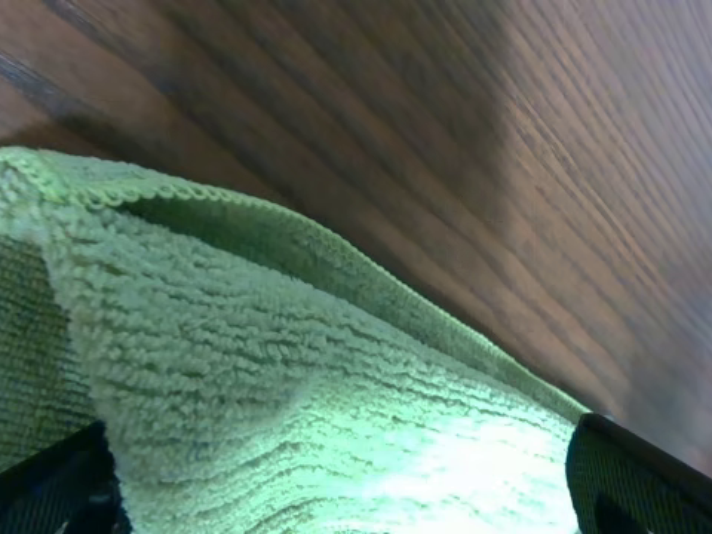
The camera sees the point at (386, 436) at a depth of 12.9 cm.
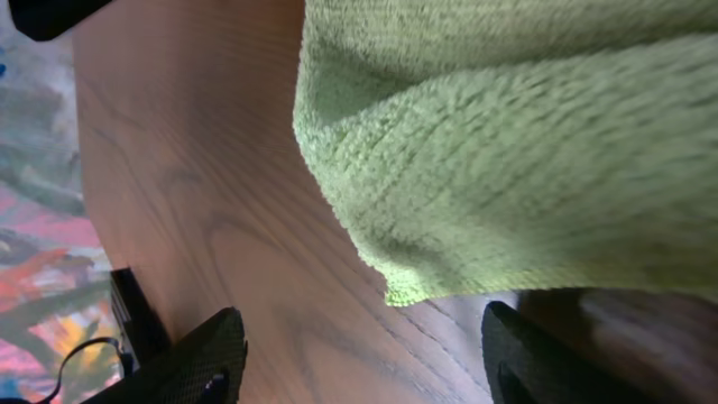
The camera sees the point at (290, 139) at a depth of 17.1 cm.
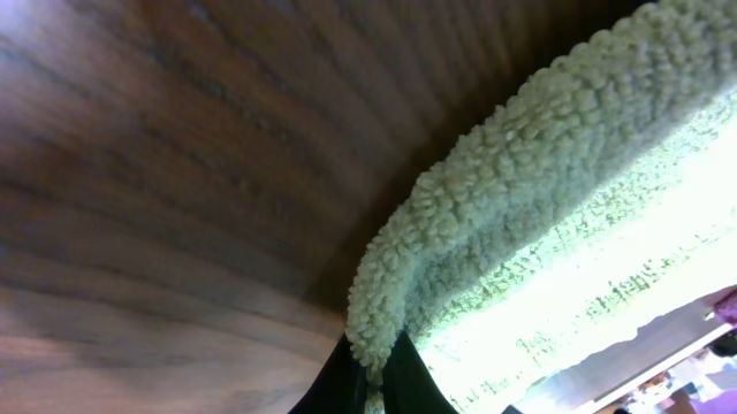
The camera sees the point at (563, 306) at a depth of 14.0 cm.
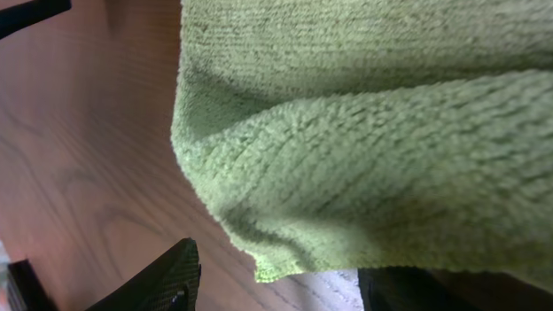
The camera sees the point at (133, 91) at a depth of 18.5 cm.
